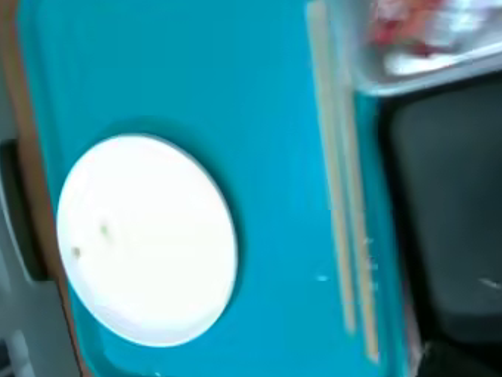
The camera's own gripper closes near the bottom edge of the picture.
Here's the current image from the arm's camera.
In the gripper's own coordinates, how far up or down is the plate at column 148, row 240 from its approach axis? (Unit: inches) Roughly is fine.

6 inches down

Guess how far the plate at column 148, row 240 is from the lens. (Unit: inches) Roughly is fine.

~17 inches

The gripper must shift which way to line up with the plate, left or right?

left

